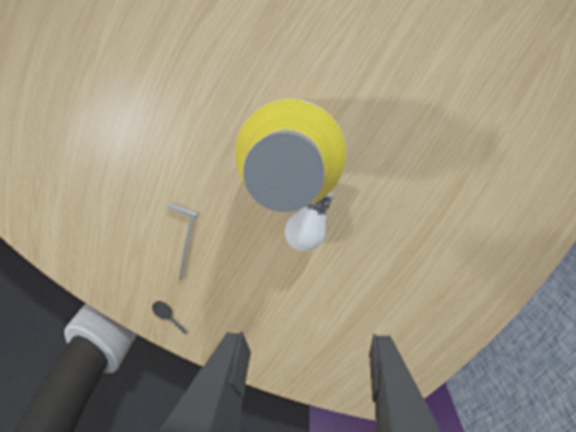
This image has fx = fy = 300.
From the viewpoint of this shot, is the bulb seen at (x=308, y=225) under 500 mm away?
yes
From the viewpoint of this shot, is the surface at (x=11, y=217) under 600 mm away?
yes
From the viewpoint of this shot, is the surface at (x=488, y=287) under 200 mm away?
no
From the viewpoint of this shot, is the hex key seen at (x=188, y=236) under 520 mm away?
yes
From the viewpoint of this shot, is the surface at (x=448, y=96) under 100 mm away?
no
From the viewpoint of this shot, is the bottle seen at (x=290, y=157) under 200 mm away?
yes
